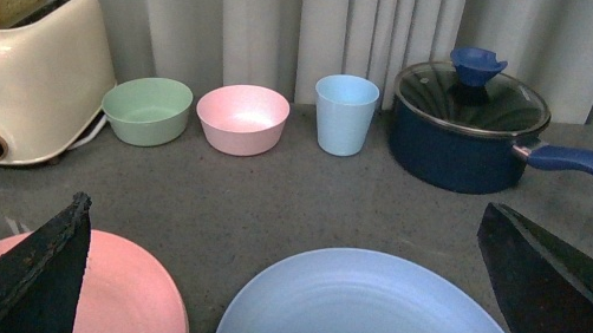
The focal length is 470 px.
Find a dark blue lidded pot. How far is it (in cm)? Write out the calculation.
Pixel: (469, 123)
Opposite edges: (504, 61), (504, 188)
Size in pixels = 188 − 61 = 127 px
Real size ≈ 13.9 cm
Depth = focal length × real size / size in pixels = 470 × 13.9 / 127 = 51.4 cm
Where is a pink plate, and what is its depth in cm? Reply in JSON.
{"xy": [118, 312], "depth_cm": 37.6}
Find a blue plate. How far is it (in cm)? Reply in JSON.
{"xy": [372, 324], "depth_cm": 37.9}
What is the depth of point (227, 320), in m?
0.354
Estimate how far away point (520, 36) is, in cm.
59.5
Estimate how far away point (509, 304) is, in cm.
9.1
